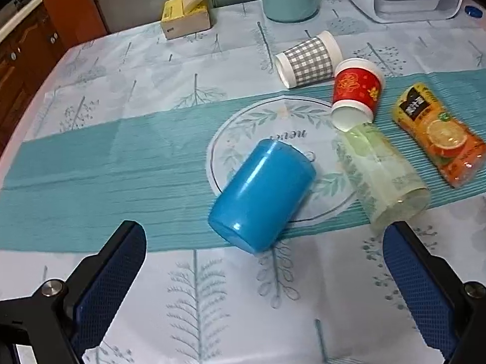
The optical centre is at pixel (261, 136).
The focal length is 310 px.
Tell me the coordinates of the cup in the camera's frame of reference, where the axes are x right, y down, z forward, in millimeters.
[1, 50, 277]
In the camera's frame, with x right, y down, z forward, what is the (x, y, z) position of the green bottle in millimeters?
[112, 31, 267]
